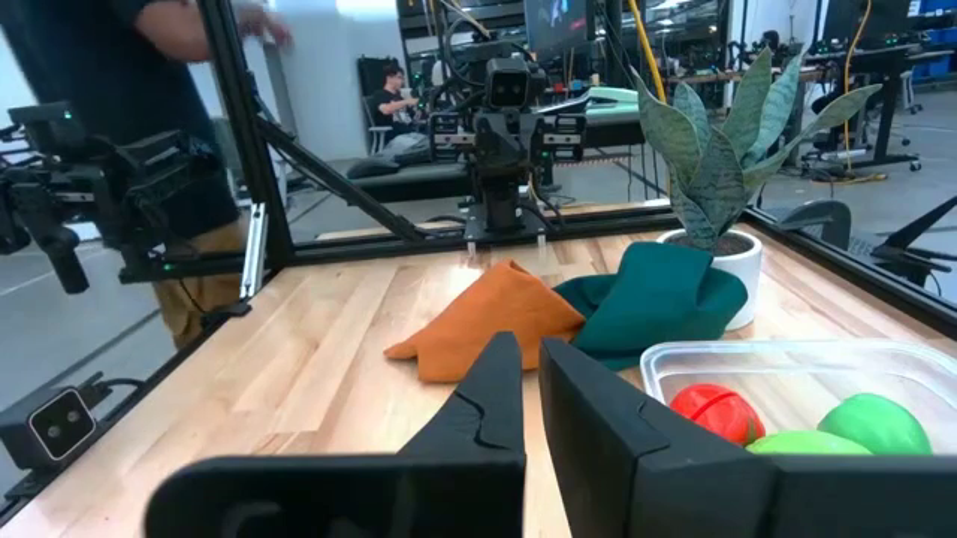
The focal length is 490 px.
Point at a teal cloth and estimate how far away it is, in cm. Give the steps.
Pixel: (669, 299)
Endpoints: (586, 319), (729, 274)
Apparent span = sqrt((729 - 586)^2 + (319 - 274)^2) = 150 px
Actual span: about 12.3 cm
Depth = focal length * actual span / apparent span = 490 * 12.3 / 150 = 40.2 cm
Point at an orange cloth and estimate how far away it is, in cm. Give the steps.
Pixel: (506, 304)
Endpoints: (434, 380), (550, 288)
Apparent span = sqrt((550 - 434)^2 + (380 - 288)^2) = 148 px
Actual span: about 13.0 cm
Depth = focal length * actual span / apparent span = 490 * 13.0 / 148 = 43.0 cm
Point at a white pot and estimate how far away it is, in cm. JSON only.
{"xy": [739, 263], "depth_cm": 43.8}
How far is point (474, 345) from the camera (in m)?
0.419
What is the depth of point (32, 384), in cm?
210.9
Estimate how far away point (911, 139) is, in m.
4.366
